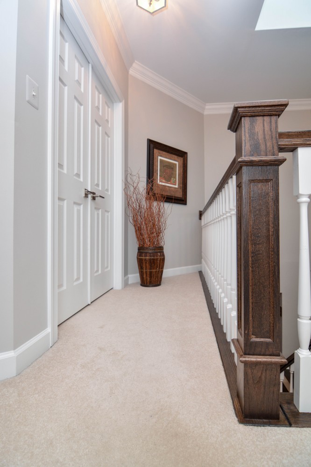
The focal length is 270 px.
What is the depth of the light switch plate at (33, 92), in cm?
117.5
